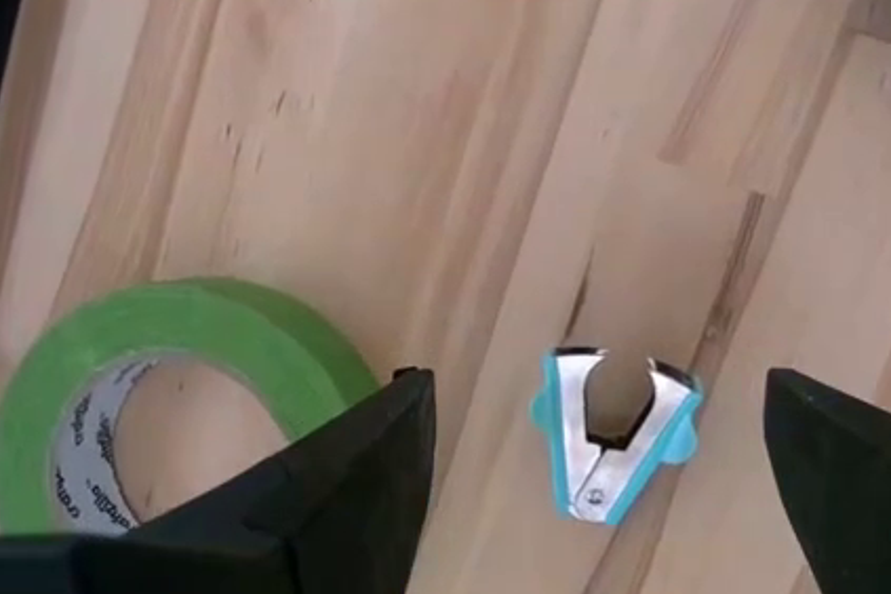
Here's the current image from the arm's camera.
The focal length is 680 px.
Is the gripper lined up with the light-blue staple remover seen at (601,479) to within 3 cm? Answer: No.
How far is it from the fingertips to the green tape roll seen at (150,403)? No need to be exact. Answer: roughly 19 cm
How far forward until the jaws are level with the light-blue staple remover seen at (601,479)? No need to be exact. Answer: 7 cm more.
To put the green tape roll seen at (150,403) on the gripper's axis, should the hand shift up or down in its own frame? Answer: In the gripper's own frame, pointing straight at the green tape roll seen at (150,403) requires the gripper to move down.
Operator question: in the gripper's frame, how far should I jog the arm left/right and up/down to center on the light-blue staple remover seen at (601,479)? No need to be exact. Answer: Move the gripper 1 cm right and 7 cm down.
